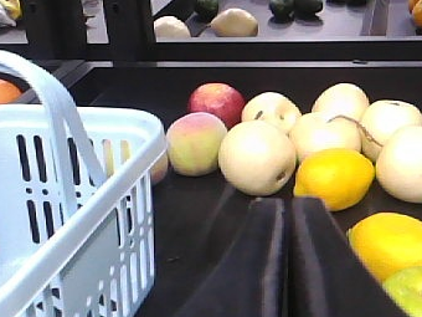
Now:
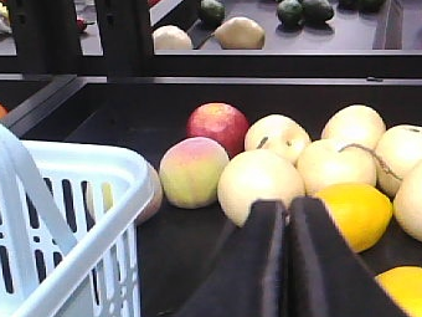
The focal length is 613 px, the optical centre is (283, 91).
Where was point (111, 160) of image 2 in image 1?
[128, 121]
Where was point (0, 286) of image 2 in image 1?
[28, 236]
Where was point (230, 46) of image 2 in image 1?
[225, 35]
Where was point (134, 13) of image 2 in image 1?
[137, 2]
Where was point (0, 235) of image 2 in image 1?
[29, 190]
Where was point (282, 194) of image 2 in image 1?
[276, 159]
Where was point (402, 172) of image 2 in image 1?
[384, 139]
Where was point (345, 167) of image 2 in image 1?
[333, 135]
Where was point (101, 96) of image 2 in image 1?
[107, 79]
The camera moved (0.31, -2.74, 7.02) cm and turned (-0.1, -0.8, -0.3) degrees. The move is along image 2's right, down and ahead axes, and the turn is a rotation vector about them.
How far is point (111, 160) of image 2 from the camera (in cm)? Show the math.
Same point in image 1: (128, 121)
Lens distortion: small
With the camera's turn undone = (128, 121) rotated by (0.1, 0.8, 0.3) degrees = (137, 119)
Disparity in y = 119 − 160 = -41 px
Pixels from centre = 119 − 91 = 28 px
Depth = (focal length × move down − pixels from centre × move ahead) ÷ disparity = (613 × (-2.74) − 28 × 7.02) ÷ (-41) = (-1679.62 − 196.56) ÷ (-41) = -1876.18 ÷ (-41) = 45.8 cm
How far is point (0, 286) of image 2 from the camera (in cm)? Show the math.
Same point in image 1: (28, 236)
Lens distortion: small
With the camera's turn undone = (28, 236) rotated by (0.1, 0.8, 0.3) degrees = (37, 233)
Disparity in y = 233 − 286 = -53 px
Pixels from centre = 233 − 91 = 142 px
Depth = (focal length × move down − pixels from centre × move ahead) ÷ disparity = (613 × (-2.74) − 142 × 7.02) ÷ (-53) = (-1679.62 − 996.84) ÷ (-53) = -2676.46 ÷ (-53) = 50.5 cm
